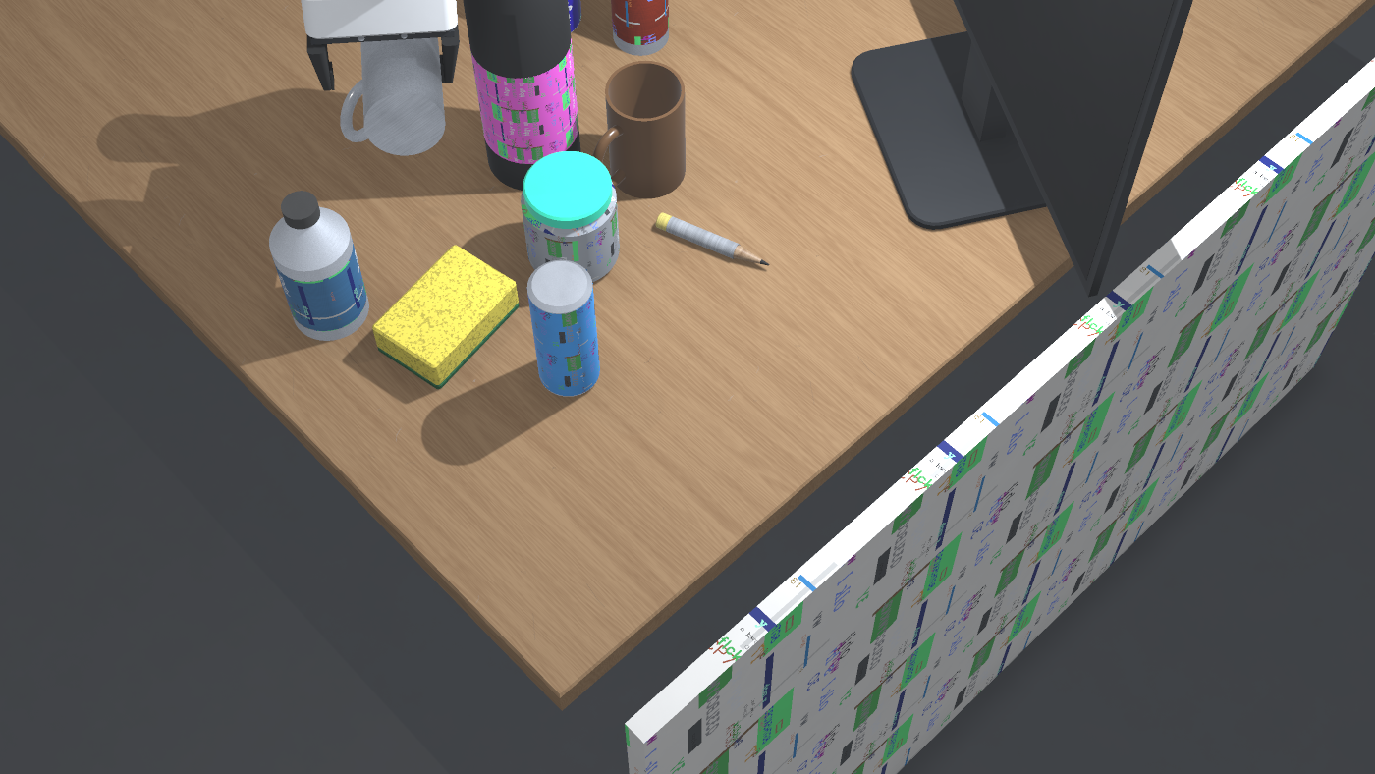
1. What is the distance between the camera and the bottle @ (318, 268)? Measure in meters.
1.50
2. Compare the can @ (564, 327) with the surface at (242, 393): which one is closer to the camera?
can @ (564, 327)
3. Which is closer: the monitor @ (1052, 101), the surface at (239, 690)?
monitor @ (1052, 101)
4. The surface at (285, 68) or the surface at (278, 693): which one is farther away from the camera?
surface at (278, 693)
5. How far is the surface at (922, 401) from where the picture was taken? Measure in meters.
2.25
